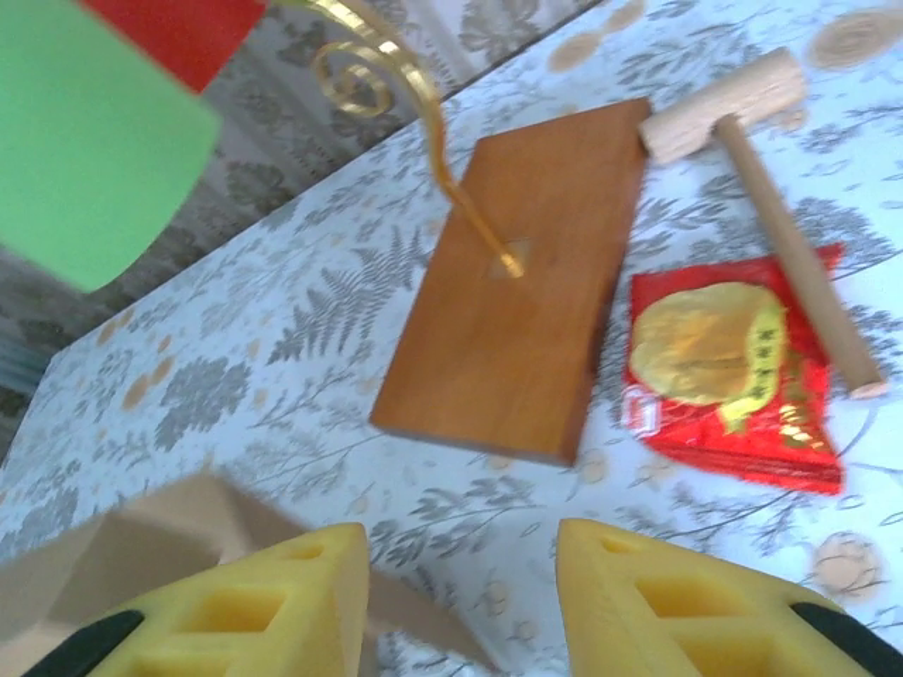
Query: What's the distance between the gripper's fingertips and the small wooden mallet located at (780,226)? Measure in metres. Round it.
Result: About 0.20 m.
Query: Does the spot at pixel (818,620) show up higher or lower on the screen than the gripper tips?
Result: Lower.
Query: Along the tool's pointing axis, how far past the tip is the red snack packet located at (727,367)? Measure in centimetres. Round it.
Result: About 11 cm.
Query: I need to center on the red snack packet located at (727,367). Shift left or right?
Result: Right.
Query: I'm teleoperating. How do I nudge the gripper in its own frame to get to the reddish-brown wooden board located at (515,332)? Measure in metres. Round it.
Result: 0.03 m to the right; 0.04 m down; 0.18 m forward.
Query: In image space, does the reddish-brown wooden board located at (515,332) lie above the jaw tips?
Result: Yes.
